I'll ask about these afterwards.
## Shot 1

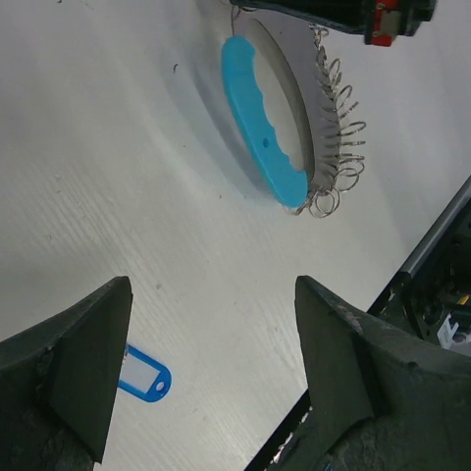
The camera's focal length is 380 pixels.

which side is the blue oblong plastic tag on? left
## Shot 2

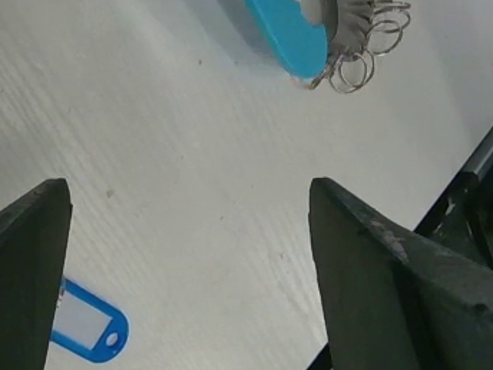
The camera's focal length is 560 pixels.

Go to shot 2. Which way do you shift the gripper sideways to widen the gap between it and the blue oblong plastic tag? right
